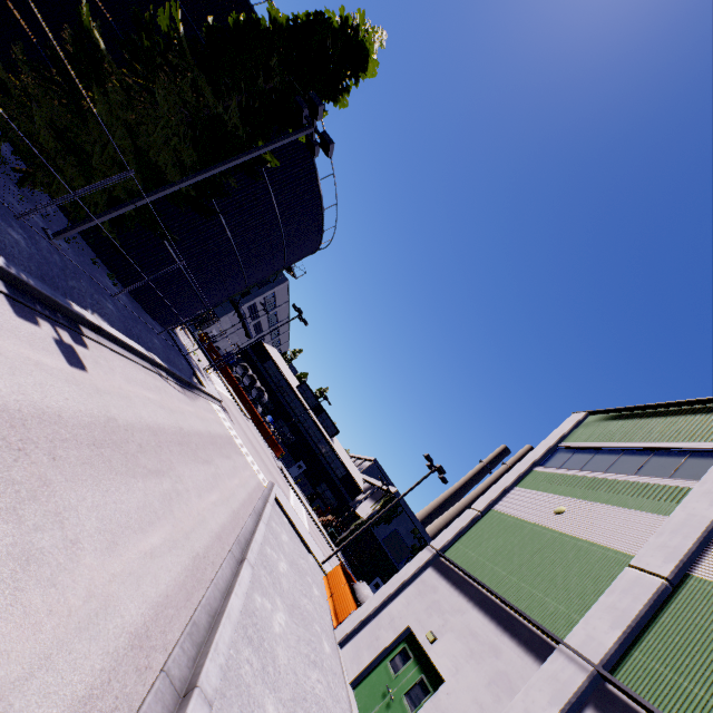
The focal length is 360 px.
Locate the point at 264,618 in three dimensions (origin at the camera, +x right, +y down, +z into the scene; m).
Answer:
(-2.37, 6.77, 9.20)

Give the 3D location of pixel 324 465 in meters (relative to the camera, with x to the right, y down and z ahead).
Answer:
(-5.03, 17.22, 56.53)

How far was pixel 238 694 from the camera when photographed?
19.7 feet

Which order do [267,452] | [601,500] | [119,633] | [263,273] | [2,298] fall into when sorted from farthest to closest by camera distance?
1. [267,452]
2. [263,273]
3. [601,500]
4. [2,298]
5. [119,633]

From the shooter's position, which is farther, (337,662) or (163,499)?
(337,662)

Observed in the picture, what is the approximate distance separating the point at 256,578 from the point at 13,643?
343 inches

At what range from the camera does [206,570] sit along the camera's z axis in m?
7.25

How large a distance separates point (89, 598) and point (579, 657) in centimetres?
906

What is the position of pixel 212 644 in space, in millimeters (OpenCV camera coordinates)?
(-2115, 4222, 5227)

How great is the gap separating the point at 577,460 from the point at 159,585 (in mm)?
15366

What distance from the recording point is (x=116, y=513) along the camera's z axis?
554 cm

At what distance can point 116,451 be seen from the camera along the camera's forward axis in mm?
6797

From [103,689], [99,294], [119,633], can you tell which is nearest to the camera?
[103,689]

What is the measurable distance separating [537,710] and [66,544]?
8.90m

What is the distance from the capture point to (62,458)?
5141mm

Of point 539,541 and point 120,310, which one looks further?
point 120,310

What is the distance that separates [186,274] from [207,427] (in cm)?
889

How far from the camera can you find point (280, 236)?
73.0 feet

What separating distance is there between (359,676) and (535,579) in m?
6.45

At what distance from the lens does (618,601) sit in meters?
7.95

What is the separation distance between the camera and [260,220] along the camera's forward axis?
20.5 metres

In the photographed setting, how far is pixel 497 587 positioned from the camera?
11.0 meters

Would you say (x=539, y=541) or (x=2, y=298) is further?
(x=539, y=541)
